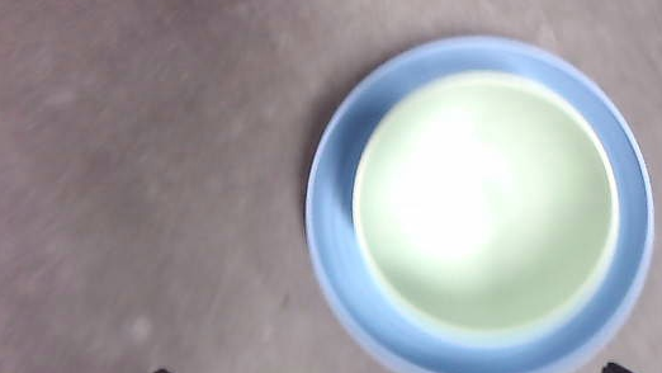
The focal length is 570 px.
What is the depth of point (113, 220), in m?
0.326
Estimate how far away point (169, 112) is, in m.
0.333
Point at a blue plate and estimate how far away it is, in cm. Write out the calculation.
Position in the image: (435, 360)
Endpoints: (306, 216), (652, 216)
Size in pixels = 652 - 306 = 346 px
True size ≈ 20.2 cm
Depth = focal length * true size / size in pixels = 570 * 20.2 / 346 = 33.3 cm
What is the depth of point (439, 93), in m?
0.310
